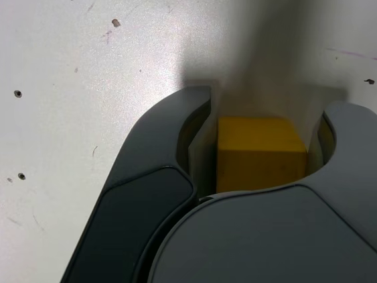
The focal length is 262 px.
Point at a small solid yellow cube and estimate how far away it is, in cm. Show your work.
Position in the image: (260, 152)
Edge pixels: (217, 154), (306, 155)
Span in the image = √((306 - 217)² + (155 - 154)²) = 89 px
True span ≈ 3.9 cm
Distance from the camera = focal length · true span / span in the image = 262 · 3.9 / 89 = 11.5 cm
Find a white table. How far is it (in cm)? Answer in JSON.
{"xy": [94, 61], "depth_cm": 14.3}
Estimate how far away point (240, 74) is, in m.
0.142
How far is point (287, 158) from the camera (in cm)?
11.4
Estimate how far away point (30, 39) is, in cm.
14.0
